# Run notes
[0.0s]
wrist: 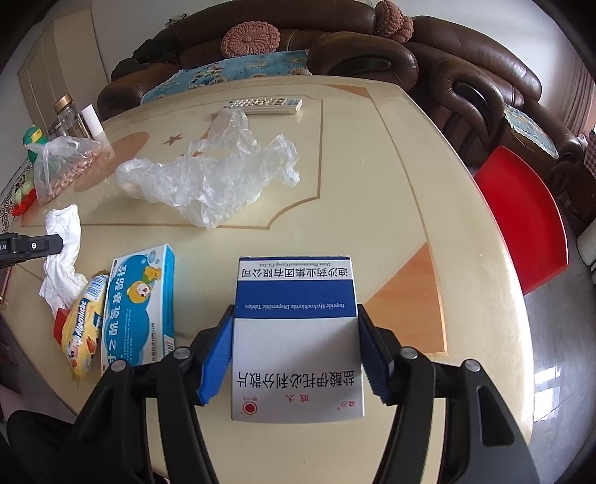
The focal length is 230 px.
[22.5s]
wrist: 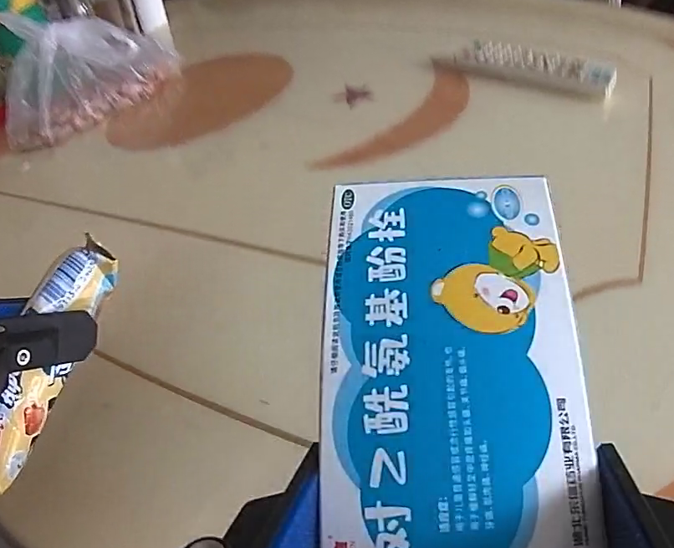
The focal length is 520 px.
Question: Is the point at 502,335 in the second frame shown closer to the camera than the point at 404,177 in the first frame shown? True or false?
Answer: true

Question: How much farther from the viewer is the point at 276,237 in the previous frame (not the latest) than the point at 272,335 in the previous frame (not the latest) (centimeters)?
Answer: 8.8

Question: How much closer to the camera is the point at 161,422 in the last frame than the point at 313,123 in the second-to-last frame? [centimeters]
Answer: 6.4

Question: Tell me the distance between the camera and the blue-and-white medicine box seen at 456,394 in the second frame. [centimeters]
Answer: 10.7

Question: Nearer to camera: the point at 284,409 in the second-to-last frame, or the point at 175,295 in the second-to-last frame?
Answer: point at 284,409 in the second-to-last frame

